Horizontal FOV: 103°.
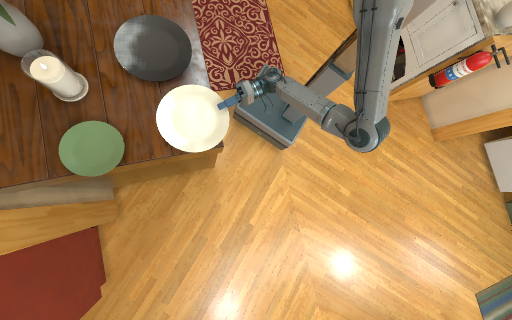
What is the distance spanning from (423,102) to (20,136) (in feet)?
9.969

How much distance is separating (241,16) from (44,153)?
6.131 ft

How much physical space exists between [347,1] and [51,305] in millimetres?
3264

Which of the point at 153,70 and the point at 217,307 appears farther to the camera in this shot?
the point at 217,307

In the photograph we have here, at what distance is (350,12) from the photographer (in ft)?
7.186

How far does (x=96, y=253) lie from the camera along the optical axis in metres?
1.335

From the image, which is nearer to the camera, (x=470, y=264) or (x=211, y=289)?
(x=211, y=289)

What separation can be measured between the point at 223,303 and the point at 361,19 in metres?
1.793

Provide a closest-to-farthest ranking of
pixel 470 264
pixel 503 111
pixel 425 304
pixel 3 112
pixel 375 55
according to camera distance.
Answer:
pixel 375 55
pixel 3 112
pixel 503 111
pixel 425 304
pixel 470 264

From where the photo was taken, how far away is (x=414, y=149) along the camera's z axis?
2.120 meters

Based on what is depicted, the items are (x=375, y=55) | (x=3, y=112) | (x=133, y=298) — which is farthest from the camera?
(x=133, y=298)

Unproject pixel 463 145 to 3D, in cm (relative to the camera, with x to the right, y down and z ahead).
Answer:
(229.0, -16.0, 228.0)

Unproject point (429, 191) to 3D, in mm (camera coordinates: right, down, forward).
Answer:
(1752, 318, 2086)

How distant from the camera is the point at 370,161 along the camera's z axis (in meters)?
1.980

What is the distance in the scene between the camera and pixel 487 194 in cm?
225.6

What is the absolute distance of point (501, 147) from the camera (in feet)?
7.095

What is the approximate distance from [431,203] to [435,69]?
1.300 m

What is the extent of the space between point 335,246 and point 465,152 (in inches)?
74.19

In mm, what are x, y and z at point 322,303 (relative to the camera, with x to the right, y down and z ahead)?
(542, 1169, 1682)

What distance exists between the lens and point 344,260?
5.832 ft

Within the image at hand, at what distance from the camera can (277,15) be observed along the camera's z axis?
1981mm

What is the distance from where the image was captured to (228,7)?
1.870 m

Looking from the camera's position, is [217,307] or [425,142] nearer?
[217,307]
